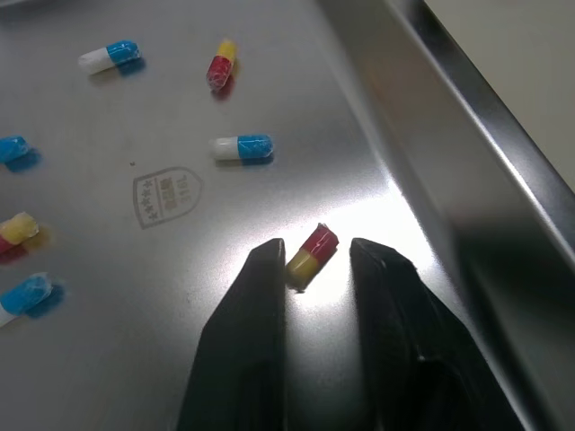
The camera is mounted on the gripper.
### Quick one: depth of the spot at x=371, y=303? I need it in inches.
3.3

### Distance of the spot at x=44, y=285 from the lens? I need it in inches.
4.0

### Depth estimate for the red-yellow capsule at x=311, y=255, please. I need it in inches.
4.0

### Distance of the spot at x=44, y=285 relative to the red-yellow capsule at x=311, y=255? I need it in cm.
7.8

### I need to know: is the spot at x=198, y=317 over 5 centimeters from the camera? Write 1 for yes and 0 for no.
1

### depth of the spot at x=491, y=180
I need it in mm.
94

